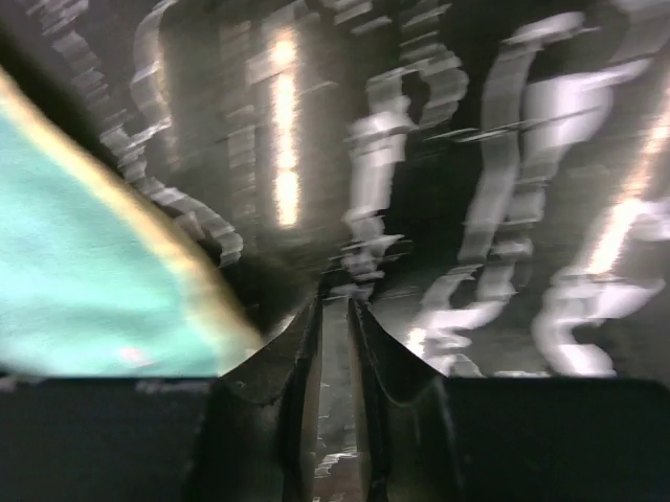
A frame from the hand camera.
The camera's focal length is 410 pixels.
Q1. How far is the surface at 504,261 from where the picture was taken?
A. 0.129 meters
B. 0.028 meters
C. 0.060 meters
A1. A

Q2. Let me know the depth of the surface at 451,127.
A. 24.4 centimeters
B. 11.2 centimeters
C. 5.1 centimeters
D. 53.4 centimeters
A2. B

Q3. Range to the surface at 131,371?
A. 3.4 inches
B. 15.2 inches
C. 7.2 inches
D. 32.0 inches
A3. C

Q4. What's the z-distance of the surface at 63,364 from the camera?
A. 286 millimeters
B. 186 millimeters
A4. B

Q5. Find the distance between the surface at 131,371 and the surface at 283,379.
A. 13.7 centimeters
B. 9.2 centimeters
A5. A

